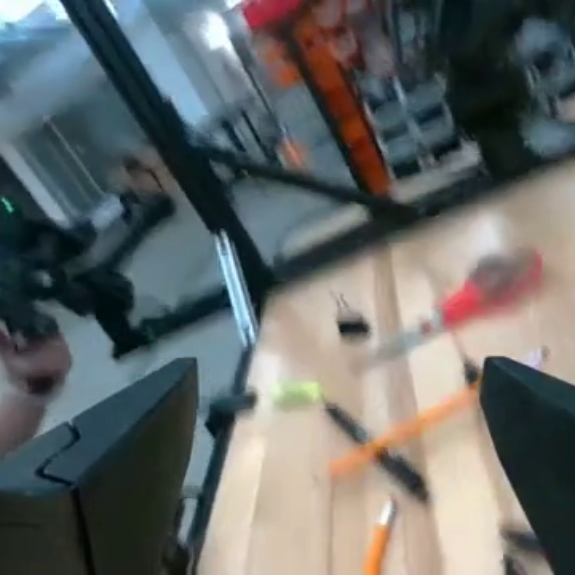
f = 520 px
What forward advance puts the fingertips level with the orange pencil seen at (379, 537)? Use cm. Tell me briefly.

14.9cm in the pointing direction.

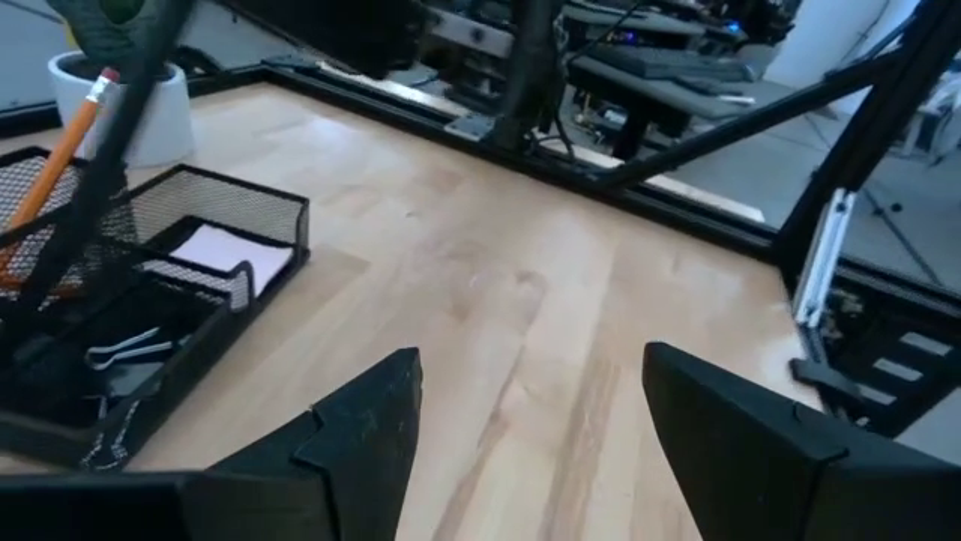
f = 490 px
What forward advance puts the fingertips level with the organizer seen at (87, 400)? Use cm. Tell me briefly.

10.3cm in the pointing direction.

